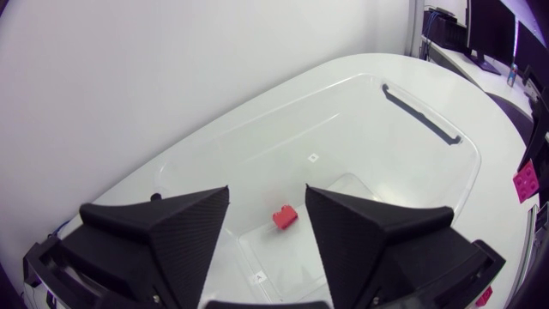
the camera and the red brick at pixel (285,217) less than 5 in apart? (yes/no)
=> no
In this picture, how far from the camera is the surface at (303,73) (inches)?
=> 23.8
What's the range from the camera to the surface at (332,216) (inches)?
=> 2.8
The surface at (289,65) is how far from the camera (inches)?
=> 22.6
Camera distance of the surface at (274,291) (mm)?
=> 207
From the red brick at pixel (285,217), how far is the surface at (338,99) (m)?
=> 0.171
